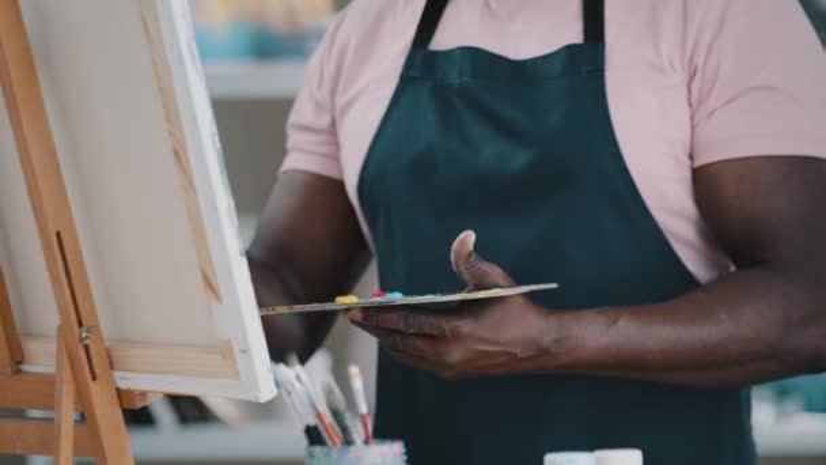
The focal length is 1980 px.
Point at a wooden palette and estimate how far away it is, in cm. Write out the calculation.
Location: (409, 299)
Opposite edges: (260, 310), (556, 286)
Span in the image = √((556 - 260)² + (310 - 286)²) = 297 px
Actual span ≈ 27.0 cm
Distance from the camera = focal length · actual span / span in the image = 1980 · 27.0 / 297 = 180.0 cm
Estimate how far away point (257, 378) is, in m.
1.71
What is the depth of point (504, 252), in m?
2.14
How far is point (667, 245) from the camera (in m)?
2.09
